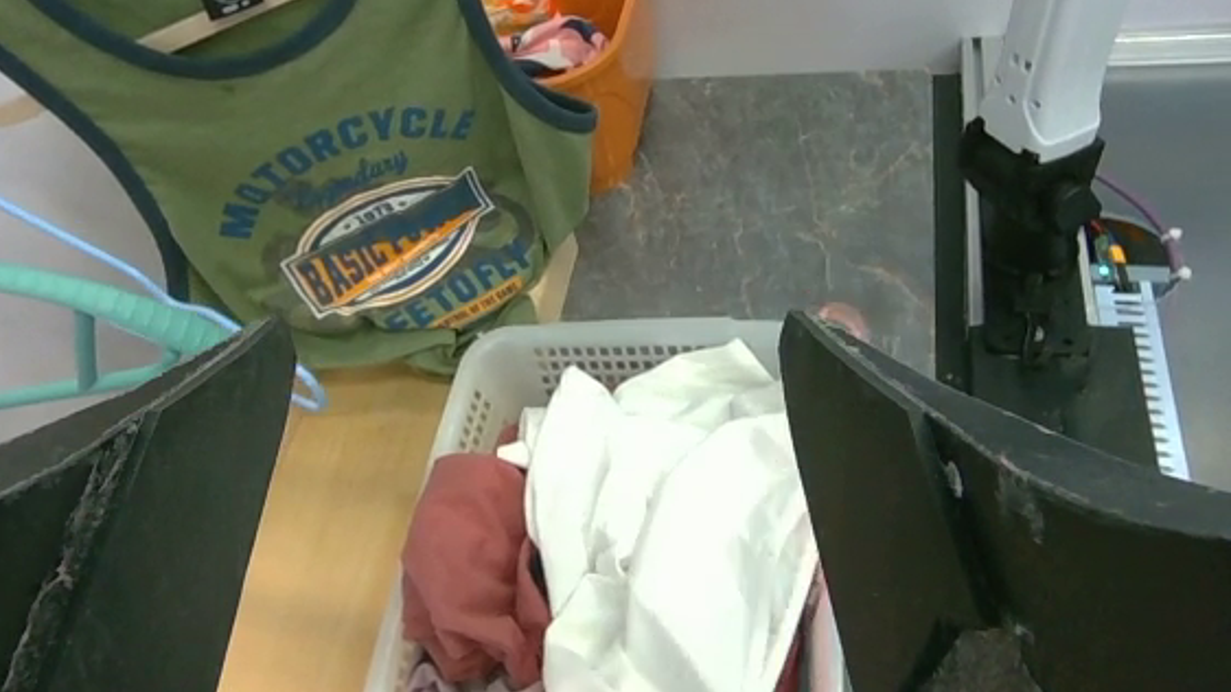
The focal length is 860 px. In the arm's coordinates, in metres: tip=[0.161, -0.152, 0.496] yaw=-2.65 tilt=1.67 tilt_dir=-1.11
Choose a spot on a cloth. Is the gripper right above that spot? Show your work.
Cloth: pixel (474, 601)
Where the gripper would land: below the image
Gap right in the image ≈ -0.149 m
Gap up in the image ≈ 0.111 m
Image right, in the arm's axes = (cos(yaw), sin(yaw)) = (cos(-2.65), sin(-2.65)) = (-0.882, -0.472)
Image up, in the arm's axes = (-sin(yaw), cos(yaw)) = (0.472, -0.882)
Move = gap right × image right + gap up × image up = -0.149 × (-0.882, -0.472) + 0.111 × (0.472, -0.882) = (0.184, -0.028) m
Target = tip + move = (0.161, -0.152) + (0.184, -0.028) = (0.345, -0.180) m
Distance to move = √(0.184² + (-0.028)²) = 0.186 m
Lined up (within 0.02 m)? 0.186 ≥ 0.02, so no
